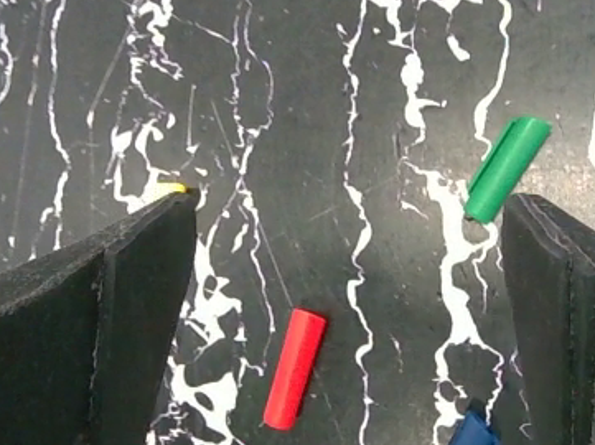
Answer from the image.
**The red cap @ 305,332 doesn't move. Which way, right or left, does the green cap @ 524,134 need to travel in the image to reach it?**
Left.

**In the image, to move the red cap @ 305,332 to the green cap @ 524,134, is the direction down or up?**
Up.

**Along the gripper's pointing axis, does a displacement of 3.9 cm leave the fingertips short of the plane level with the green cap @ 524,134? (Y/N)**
Y.

